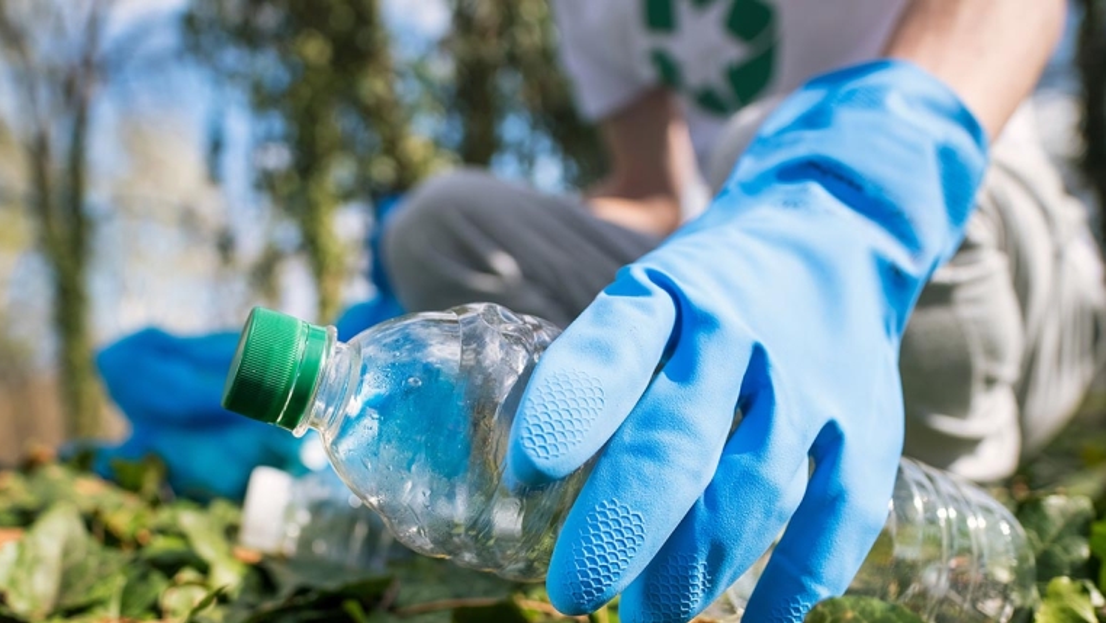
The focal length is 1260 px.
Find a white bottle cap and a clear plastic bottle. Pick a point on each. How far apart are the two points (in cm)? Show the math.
White bottle cap: pixel (266, 510), depth ≈ 52.0 cm
Clear plastic bottle: pixel (415, 423), depth ≈ 33.4 cm
Difference across the image ≈ 9.0 cm
Depth difference = 52.0 − 33.4 = 18.6 cm
Distance = √(difference across the image² + depth difference²) = √(9.0² + 18.6²) = 20.7 cm
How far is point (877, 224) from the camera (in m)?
0.360
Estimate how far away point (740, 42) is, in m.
0.649
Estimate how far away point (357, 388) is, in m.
0.340
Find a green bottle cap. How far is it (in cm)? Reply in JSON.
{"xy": [275, 368], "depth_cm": 30.7}
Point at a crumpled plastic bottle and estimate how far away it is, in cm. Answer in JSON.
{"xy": [314, 519], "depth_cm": 53.0}
